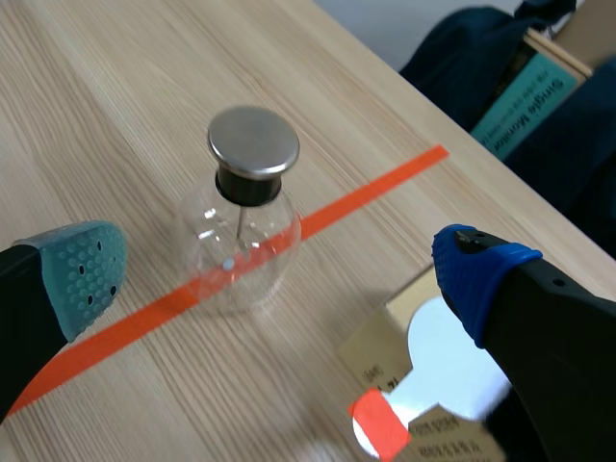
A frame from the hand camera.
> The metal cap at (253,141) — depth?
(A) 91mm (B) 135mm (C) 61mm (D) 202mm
(D)
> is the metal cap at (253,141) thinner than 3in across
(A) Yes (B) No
(A)
